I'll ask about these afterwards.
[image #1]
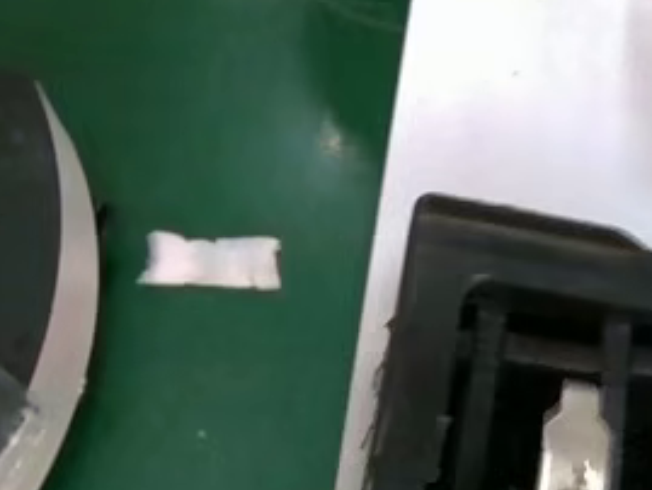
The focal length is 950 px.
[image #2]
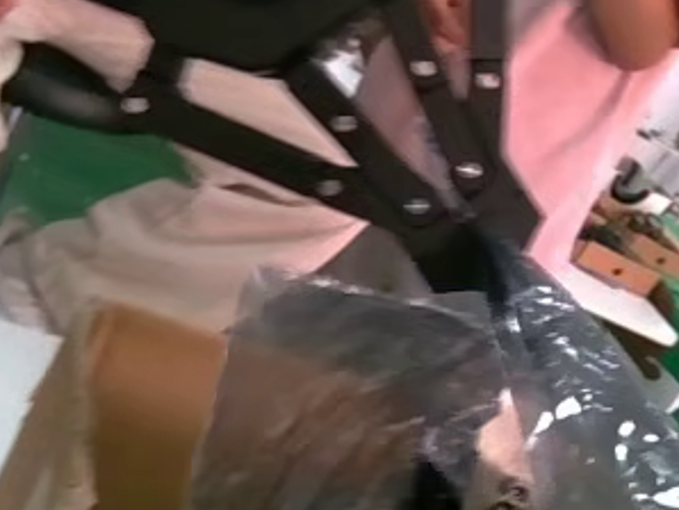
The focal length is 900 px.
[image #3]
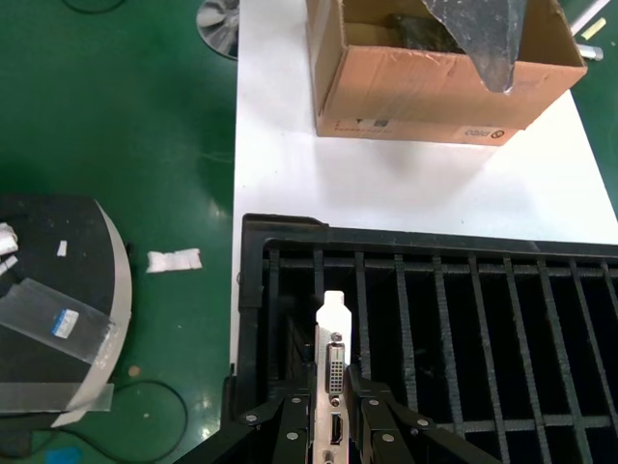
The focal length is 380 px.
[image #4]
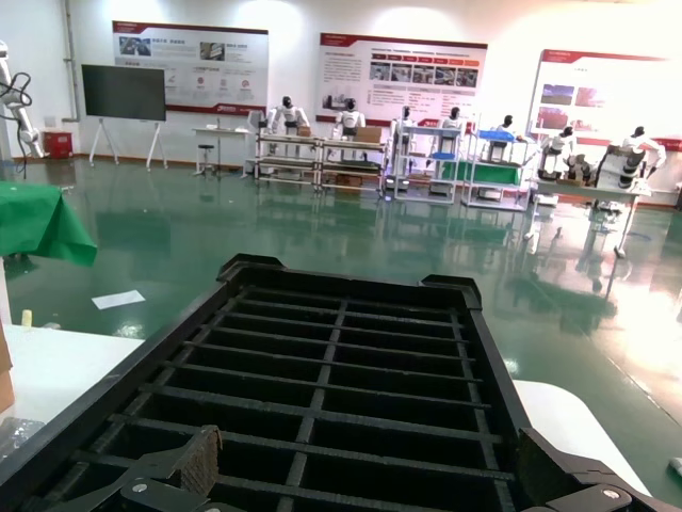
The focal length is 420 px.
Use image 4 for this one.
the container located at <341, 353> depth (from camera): 17.4 in
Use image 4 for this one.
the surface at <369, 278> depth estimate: 22.4 in
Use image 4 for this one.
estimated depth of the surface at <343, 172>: 239.9 in
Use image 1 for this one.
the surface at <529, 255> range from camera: 10.3 in
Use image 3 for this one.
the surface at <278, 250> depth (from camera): 13.1 in
